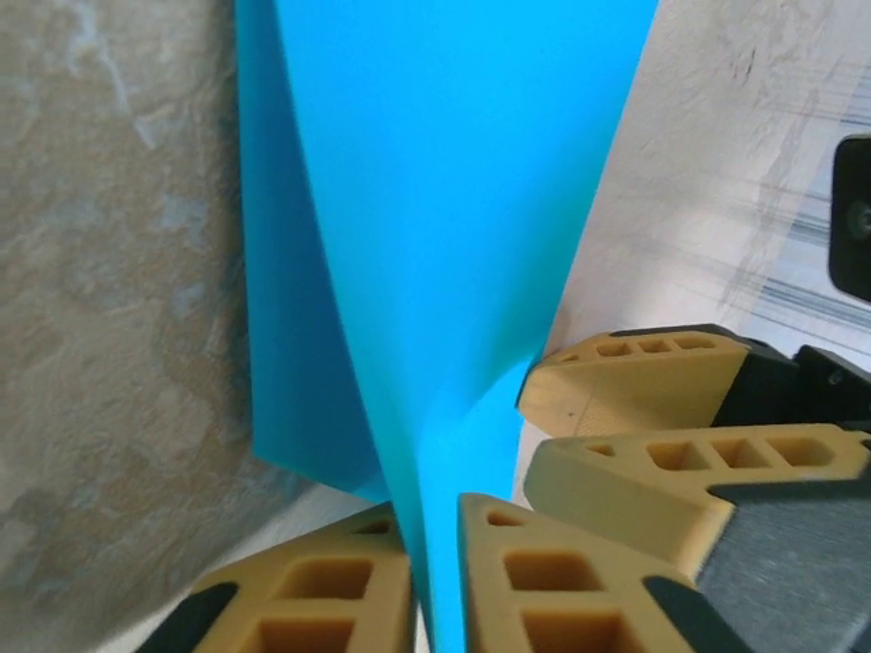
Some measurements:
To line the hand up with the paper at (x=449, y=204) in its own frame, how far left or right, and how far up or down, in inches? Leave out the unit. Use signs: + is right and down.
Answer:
0.1, -2.0
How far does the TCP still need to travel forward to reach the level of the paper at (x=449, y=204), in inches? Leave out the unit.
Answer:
0.9
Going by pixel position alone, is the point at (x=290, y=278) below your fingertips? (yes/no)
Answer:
no
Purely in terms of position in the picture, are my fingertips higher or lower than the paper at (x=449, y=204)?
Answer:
lower
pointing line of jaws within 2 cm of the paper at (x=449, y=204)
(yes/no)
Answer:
no
